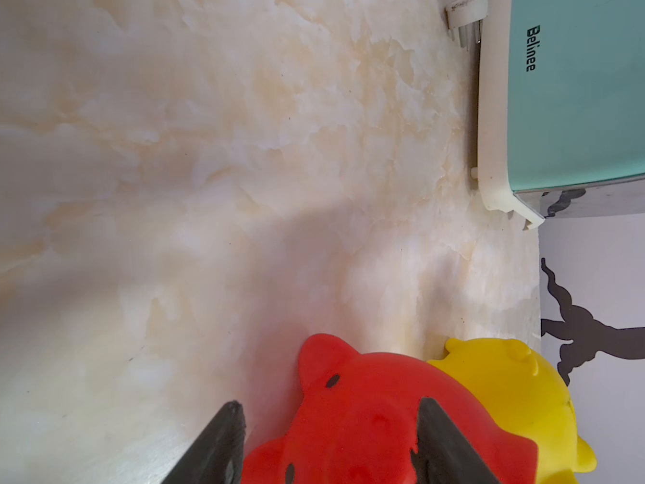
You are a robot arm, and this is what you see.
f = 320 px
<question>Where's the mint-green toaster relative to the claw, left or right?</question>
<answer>right</answer>
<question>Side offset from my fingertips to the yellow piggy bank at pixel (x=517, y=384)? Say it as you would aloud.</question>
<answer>right by fourteen centimetres</answer>
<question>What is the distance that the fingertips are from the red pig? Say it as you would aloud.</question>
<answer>three centimetres</answer>
